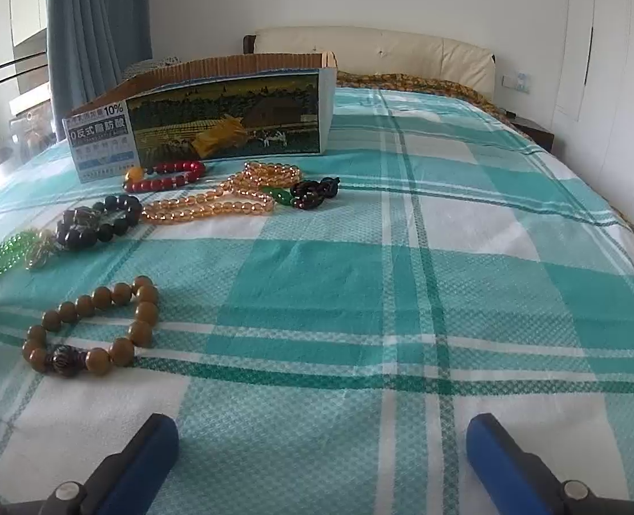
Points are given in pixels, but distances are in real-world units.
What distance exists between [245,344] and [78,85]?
2031 millimetres

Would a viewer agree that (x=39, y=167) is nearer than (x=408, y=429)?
No

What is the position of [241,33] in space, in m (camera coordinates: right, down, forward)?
(-0.545, -1.688, 2.184)

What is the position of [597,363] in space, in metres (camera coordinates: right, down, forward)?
(0.135, 0.044, 0.122)

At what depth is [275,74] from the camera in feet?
0.924

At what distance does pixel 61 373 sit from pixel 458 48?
266.7 centimetres

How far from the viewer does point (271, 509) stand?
0.084 m

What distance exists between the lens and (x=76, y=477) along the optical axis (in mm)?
85

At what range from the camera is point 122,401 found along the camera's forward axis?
114 mm

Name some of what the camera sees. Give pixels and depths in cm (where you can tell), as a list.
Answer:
- open cardboard box (224, 112): 30.0 cm
- red bead bracelet (170, 174)
- black bead bracelet (100, 223)
- brown wooden bead bracelet (97, 327)
- bed (440, 272): 17.8 cm

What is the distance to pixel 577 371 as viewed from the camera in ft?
0.394

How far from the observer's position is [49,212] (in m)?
0.275

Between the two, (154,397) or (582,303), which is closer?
(154,397)

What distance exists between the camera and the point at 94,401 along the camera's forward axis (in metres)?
0.113

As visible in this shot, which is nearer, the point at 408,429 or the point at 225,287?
the point at 408,429

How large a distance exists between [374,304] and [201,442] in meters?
0.096

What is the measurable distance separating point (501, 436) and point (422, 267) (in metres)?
0.110

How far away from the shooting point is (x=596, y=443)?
9.0 cm
